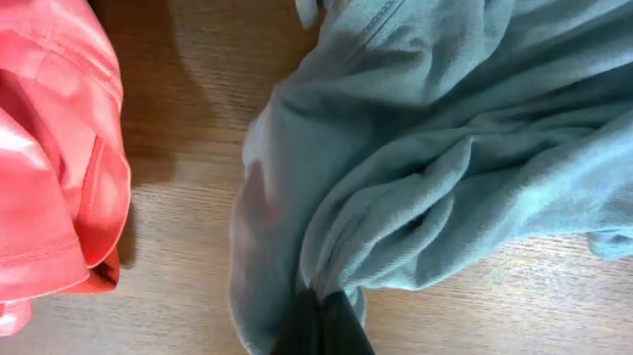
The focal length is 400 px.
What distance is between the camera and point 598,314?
9.14 inches

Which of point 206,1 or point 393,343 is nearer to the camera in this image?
point 206,1

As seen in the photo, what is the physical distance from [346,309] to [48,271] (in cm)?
13.6

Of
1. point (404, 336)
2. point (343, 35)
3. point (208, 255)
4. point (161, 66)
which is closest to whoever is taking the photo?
point (343, 35)

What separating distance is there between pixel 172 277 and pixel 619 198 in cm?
24.1

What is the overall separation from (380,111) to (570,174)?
0.265 ft

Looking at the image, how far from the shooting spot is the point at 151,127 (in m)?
0.195

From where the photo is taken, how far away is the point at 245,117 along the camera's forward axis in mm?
188

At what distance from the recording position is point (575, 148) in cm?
15.3

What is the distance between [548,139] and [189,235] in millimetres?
188

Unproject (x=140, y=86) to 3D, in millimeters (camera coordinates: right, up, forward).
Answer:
(-82, 42, 185)

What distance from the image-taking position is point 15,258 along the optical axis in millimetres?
153

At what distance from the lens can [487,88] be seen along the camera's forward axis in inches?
6.27

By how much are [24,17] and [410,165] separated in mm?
148

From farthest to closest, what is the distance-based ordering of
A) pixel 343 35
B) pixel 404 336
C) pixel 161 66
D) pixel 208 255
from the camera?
pixel 404 336, pixel 208 255, pixel 161 66, pixel 343 35

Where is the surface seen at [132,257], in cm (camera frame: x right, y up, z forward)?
(-11.2, -4.8, 24.2)

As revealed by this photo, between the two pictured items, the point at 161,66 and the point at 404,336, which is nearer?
the point at 161,66

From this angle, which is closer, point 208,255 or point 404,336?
point 208,255

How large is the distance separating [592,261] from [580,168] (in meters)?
0.090

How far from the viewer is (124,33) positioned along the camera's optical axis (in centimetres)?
17.3

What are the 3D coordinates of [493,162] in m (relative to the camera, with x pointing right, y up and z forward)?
(0.073, 0.006, 0.161)

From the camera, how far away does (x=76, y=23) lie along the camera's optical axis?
5.65 inches

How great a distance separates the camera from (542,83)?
154 mm
